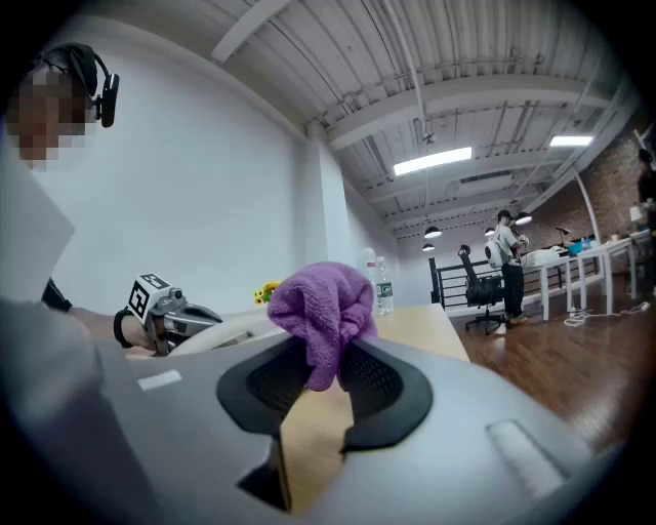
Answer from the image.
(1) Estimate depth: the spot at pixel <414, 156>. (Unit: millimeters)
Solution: It's about 2487 millimeters away.
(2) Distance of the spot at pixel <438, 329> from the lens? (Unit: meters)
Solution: I'd estimate 0.307 meters.
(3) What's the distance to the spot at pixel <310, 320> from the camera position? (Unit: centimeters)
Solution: Roughly 8.3 centimeters.
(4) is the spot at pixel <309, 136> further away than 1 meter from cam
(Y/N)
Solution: Y
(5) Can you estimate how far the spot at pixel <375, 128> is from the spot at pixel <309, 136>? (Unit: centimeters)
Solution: Best guess: 88.4 centimeters.
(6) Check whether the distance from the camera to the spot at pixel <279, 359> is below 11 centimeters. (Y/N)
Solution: Y
